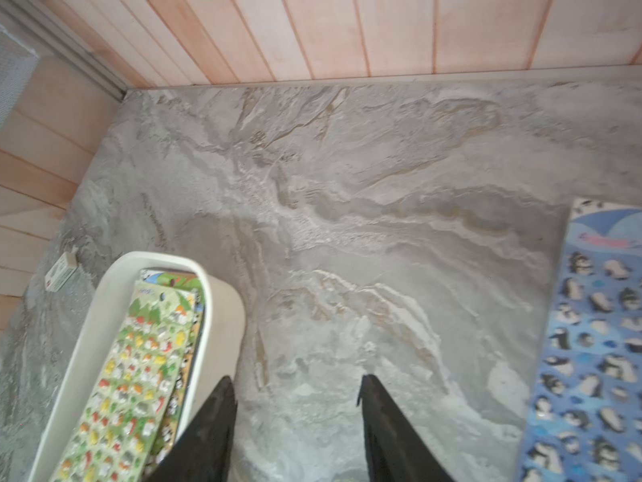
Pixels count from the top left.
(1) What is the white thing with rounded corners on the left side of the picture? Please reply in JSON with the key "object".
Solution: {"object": "open container"}
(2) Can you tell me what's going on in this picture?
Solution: Two dark gripper fingers reach over a grey marbled surface, with a white bin holding green patterned sticker-like sheets on the left and a blue penguin sheet on the right.
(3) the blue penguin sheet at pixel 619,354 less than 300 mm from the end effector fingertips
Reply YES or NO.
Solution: YES
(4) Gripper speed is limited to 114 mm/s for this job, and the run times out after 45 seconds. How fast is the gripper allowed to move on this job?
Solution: The gripper may move at up to 114 mm/s.
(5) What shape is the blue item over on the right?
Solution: Flat and rectangular
